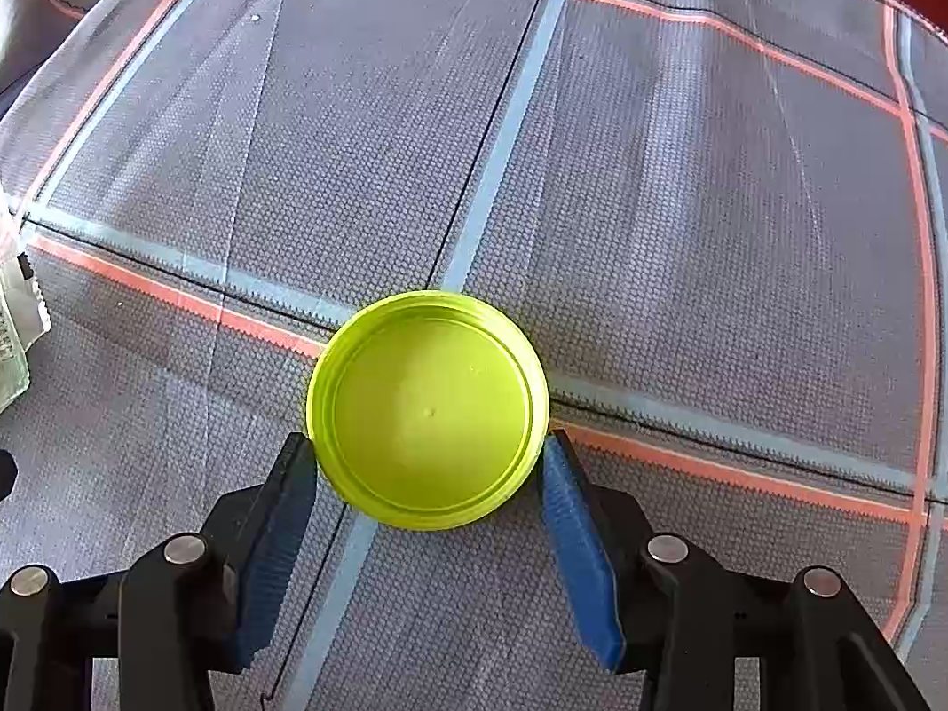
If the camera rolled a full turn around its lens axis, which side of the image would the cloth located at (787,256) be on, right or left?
Right
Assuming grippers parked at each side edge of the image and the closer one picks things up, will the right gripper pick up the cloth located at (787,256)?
Yes
